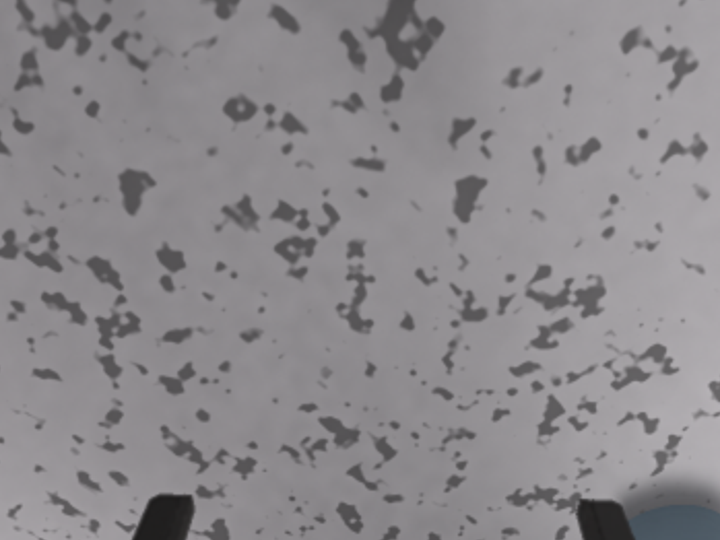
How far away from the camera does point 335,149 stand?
194 millimetres

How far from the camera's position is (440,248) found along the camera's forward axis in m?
0.205

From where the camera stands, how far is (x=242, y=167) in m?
0.197

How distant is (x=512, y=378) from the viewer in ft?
0.731

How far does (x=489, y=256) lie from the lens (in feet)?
0.677

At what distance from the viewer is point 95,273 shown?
0.686 feet

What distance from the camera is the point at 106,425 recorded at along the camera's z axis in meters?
0.231

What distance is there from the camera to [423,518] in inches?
9.73

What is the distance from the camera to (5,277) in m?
0.210
